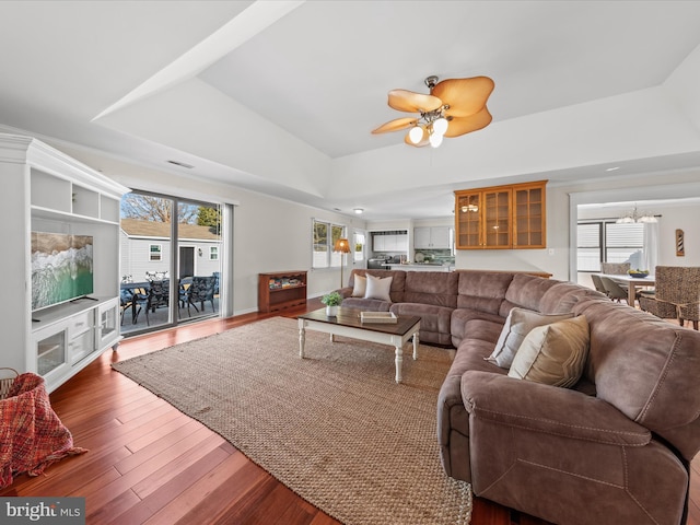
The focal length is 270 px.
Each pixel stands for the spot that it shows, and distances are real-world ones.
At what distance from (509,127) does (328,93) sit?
2.54m

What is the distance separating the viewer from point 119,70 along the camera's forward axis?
1.92 meters

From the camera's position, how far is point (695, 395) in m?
0.93

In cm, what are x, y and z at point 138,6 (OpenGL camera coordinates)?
(-118, 143, -148)

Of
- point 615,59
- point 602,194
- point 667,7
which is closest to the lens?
point 667,7

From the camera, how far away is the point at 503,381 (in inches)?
50.6

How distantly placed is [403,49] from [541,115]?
7.61ft

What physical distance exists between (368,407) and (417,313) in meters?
1.74

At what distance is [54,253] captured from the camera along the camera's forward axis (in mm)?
2330

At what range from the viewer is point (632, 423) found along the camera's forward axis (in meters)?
1.02

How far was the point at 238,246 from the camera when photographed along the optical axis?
4941 millimetres

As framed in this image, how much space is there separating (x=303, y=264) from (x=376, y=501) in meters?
5.57

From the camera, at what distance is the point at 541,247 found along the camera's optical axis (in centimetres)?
426

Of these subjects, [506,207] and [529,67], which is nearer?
[529,67]

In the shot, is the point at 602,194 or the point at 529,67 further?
the point at 602,194

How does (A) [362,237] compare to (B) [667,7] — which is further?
(A) [362,237]

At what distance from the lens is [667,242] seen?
654cm

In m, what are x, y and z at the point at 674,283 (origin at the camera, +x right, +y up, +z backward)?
(4.40, -0.29, -3.61)

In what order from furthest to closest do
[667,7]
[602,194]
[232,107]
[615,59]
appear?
[602,194] > [232,107] > [615,59] > [667,7]

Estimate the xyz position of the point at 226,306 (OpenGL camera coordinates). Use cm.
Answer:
(-221, -79, -477)

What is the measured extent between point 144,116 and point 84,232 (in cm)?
142

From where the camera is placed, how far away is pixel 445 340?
3389 millimetres

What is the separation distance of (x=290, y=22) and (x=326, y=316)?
2653mm
